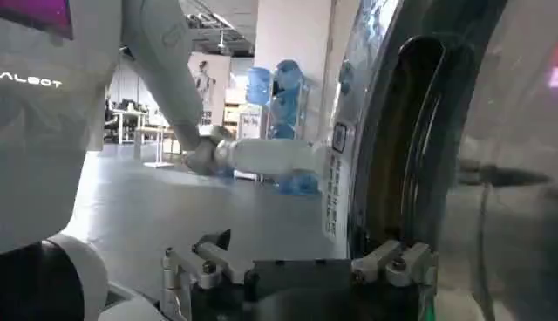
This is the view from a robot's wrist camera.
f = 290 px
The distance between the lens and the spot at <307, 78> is 3.66m.
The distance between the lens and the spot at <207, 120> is 3.62m.
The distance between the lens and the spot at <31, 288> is 0.33m.
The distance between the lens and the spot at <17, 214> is 0.30m.
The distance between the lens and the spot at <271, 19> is 3.79m.
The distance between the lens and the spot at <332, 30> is 3.57m.
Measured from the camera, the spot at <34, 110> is 0.27m away.
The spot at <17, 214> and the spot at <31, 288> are 0.10m apart.
